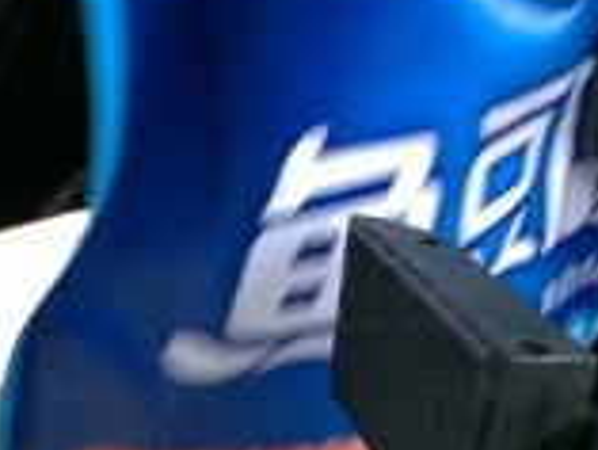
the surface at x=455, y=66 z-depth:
14.7 cm
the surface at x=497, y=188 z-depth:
16.4 cm
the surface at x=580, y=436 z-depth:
8.5 cm
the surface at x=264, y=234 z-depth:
13.9 cm
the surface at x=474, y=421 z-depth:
8.4 cm
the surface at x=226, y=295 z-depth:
14.0 cm
